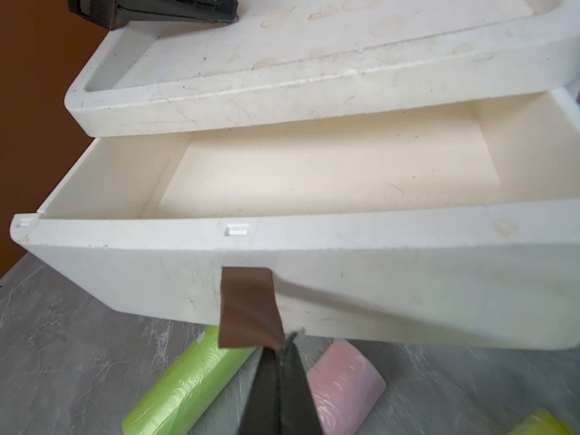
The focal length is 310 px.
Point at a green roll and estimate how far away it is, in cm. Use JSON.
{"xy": [174, 402], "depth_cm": 26.5}
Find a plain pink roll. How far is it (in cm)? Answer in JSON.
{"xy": [346, 381], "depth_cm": 24.0}
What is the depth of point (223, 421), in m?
0.283
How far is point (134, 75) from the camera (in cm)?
21.8
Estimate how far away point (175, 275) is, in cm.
13.3
